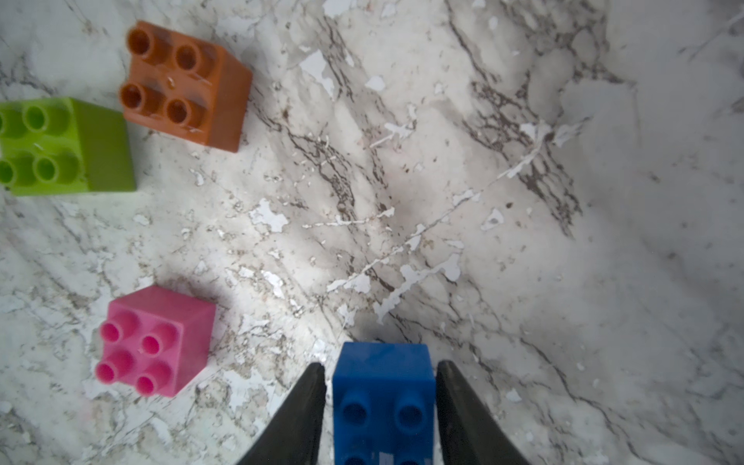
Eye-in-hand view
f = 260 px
the dark blue lego brick at <383, 375> in-plane TCP correction ... Right 3 mm, up 14 mm
